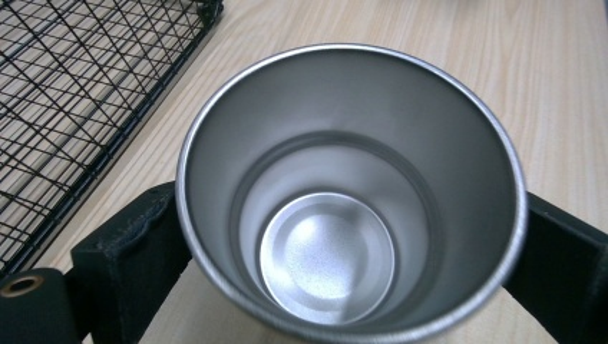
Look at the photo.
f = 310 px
- how far away is the surface at (x=146, y=118) from the camera in this shot
Round it.
- 0.19 metres
- If I'm looking through this camera, how far away is the empty cup near (x=344, y=215)? Round it.
- 0.12 metres
- Find the distance between the surface at (x=327, y=155) and the camera. Round it.
- 0.10 metres
- Which of the surface at (x=82, y=72) and the surface at (x=532, y=182) is at the greater distance from the camera?
- the surface at (x=82, y=72)
- Tell me the distance between the empty cup near (x=344, y=215) and the surface at (x=146, y=118). Round it.
- 0.14 metres
